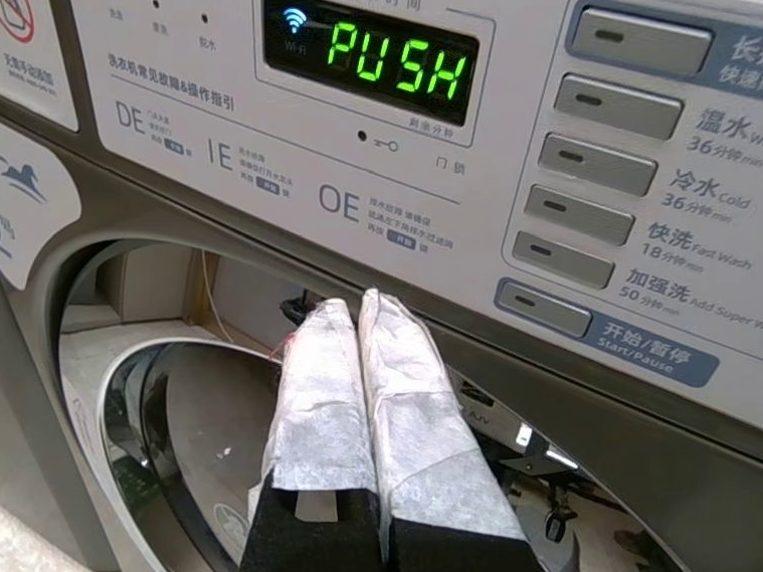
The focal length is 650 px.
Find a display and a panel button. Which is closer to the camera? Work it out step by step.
Display: pixel (404, 62), depth ≈ 18.3 cm
Panel button: pixel (623, 37), depth ≈ 14.9 cm
Comparison: 14.9 < 18.3
Closer to the camera: panel button
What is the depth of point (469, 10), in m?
0.164
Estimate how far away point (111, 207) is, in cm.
32.4
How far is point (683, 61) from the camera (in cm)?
14.5
